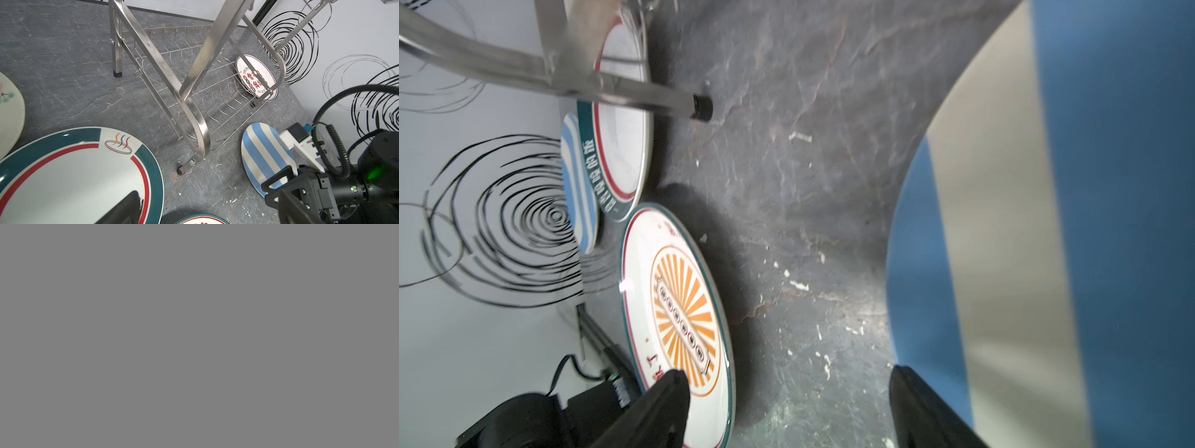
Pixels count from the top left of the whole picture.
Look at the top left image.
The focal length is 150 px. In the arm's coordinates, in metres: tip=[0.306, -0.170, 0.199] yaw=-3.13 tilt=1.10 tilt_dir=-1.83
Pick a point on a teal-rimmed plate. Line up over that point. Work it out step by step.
Teal-rimmed plate: at (68, 172)
Spot straight below the gripper: (155, 207)
Offset right in the image ≈ -0.122 m
Offset up in the image ≈ 0.039 m
Image right, in the arm's axes = (cos(yaw), sin(yaw)) = (cos(-3.13), sin(-3.13)) = (-1.000, -0.012)
Image up, in the arm's axes = (-sin(yaw), cos(yaw)) = (0.012, -1.000)
Move = offset right × image right + offset up × image up = -0.122 × (-1.000, -0.012) + 0.039 × (0.012, -1.000) = (0.122, -0.038) m
New position = tip + move = (0.306, -0.170) + (0.122, -0.038) = (0.428, -0.208) m
Length of the move = √(0.122² + (-0.038)²) = 0.128 m
Lined up already (within 0.02 m)? 0.128 ≥ 0.02, so no
